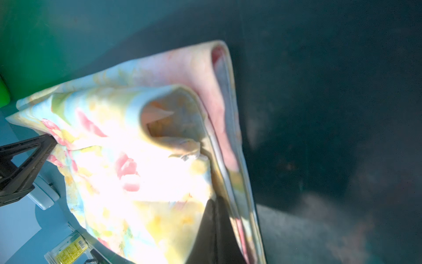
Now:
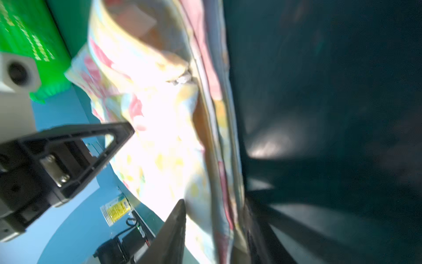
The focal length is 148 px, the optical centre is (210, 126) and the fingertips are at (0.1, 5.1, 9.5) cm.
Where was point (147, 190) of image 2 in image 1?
[136, 247]
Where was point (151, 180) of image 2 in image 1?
[142, 237]
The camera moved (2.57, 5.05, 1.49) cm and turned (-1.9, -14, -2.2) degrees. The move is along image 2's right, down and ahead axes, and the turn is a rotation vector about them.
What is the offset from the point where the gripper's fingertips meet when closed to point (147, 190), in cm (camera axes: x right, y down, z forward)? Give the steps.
Same point in image 1: (136, 247)
Lens distortion: small, but non-square pixels can throw off triangulation
Depth by eye ~ 17.9 cm
Right of the camera ~ -7.6 cm
Down from the camera ~ 7.2 cm
Offset = (right, down, depth) - fingertips = (-7.6, 7.2, 17.9) - (0.1, 5.1, 9.5) = (-7.7, 2.1, 8.4) cm
Between the fingers? no
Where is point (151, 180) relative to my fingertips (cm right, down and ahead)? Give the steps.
Same point in image 1: (142, 237)
Lens distortion: small, but non-square pixels can throw off triangulation
Depth by eye ~ 16.2 cm
Right of the camera ~ -6.5 cm
Down from the camera ~ 5.5 cm
Offset = (right, down, depth) - fingertips = (-6.5, 5.5, 16.2) - (0.1, 5.1, 9.5) = (-6.6, 0.4, 6.7) cm
Between the fingers? no
